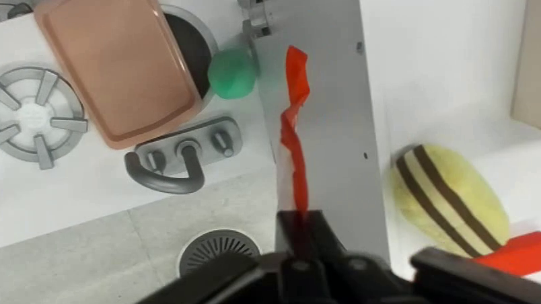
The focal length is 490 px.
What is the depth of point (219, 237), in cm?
129.3
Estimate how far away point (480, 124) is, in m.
0.344
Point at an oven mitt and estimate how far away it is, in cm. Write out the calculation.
Position in the image: (447, 202)
Edge pixels: (401, 154), (496, 249)
Size in the image = sqrt((496 - 401)**2 + (249 - 154)**2) = 134 px
Physical size ~ 8.8 cm
Depth = focal length * physical size / size in the image = 490 * 8.8 / 134 = 32.2 cm
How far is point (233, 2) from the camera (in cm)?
64.8
